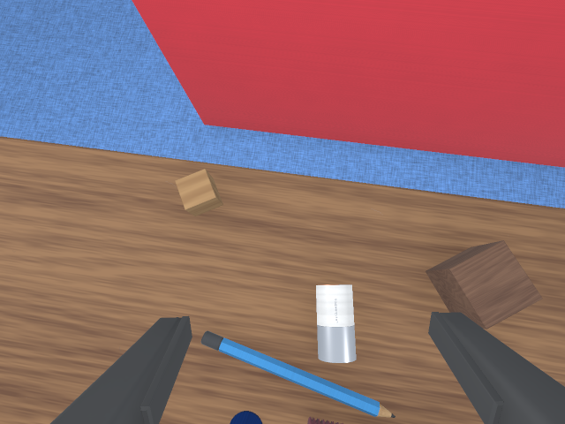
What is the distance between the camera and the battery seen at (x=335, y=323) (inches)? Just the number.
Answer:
8.4
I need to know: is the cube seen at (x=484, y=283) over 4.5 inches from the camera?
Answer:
Yes
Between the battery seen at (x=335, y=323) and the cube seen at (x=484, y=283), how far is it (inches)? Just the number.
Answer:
3.8
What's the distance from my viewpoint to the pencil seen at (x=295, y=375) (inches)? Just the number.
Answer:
8.8
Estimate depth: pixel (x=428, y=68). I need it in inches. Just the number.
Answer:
22.9
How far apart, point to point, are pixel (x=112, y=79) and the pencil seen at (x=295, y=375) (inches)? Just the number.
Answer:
42.4
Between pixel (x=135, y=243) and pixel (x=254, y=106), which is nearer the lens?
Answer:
pixel (x=135, y=243)
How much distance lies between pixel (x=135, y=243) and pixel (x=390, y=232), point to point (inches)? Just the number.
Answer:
8.0
